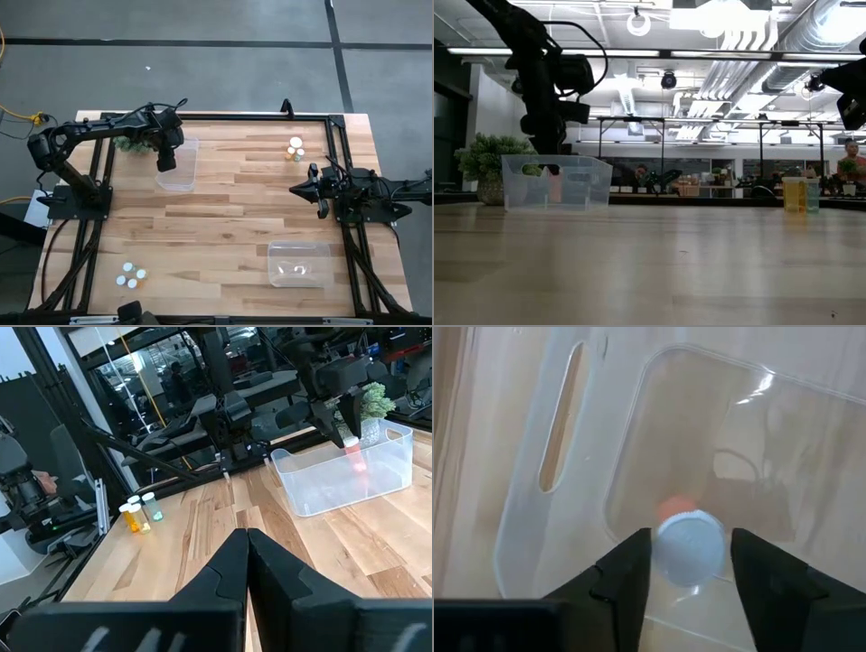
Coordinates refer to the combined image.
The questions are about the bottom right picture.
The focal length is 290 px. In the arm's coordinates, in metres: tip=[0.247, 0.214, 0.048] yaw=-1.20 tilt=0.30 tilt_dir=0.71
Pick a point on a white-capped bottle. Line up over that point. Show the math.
White-capped bottle: at (688, 542)
Spot straight below the gripper: (696, 542)
Offset right in the picture ≈ -0.003 m
Offset up in the picture ≈ 0.001 m
Picture right, in the arm's axes = (cos(yaw), sin(yaw)) = (cos(-1.20), sin(-1.20)) = (0.362, -0.932)
Picture up, in the arm's axes = (-sin(yaw), cos(yaw)) = (0.932, 0.362)
Move = offset right × picture right + offset up × picture up = -0.003 × (0.362, -0.932) + 0.001 × (0.932, 0.362) = (0.000, 0.003) m
Goal = tip + move = (0.247, 0.214) + (0.000, 0.003) = (0.247, 0.217) m
Length of the move = √(0.000² + 0.003²) = 0.003 m
Lined up to begin with (within 0.02 m)? 0.003 < 0.02, so yes
